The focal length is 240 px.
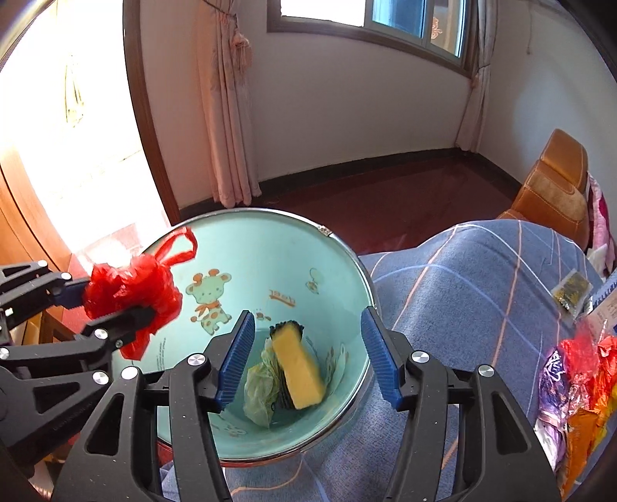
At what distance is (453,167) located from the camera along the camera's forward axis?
1.761 meters

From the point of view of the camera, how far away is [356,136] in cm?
125.6

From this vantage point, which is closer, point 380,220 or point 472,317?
point 472,317

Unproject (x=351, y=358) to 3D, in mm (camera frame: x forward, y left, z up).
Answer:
(189, -39, -91)

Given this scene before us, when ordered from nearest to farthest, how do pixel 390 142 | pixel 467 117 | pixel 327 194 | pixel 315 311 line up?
pixel 315 311
pixel 327 194
pixel 390 142
pixel 467 117

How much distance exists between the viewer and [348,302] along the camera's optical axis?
20.8 centimetres

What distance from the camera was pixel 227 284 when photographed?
289 millimetres

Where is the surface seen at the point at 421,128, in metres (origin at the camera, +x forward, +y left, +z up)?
(1.459, -0.875, 0.934)

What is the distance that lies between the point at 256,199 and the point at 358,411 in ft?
3.784

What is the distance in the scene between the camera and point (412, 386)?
64mm

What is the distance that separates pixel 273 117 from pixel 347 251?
3.251 feet

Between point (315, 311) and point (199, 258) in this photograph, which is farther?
point (315, 311)

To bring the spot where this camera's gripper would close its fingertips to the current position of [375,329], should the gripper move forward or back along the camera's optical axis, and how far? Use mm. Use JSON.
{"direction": "back", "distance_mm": 32}

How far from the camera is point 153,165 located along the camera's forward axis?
80.0 centimetres

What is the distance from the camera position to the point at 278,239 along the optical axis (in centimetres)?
24.1

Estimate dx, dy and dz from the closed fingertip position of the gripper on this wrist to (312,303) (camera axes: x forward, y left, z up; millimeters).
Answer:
(147, -7, -22)

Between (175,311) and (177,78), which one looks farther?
(177,78)

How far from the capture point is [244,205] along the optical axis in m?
1.054

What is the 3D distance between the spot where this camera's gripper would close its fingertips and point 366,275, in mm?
70

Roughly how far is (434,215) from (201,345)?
1.377 m

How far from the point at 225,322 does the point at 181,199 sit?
0.865m

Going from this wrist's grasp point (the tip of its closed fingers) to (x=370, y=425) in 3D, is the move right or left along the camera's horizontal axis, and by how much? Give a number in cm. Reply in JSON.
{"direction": "right", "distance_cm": 3.5}

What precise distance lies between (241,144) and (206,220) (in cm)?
72.8

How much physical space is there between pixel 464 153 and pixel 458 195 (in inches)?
33.85

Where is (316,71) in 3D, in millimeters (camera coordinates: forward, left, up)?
(866, -50, 837)

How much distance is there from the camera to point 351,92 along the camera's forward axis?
3.374 feet

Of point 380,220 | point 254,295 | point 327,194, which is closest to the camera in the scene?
point 254,295
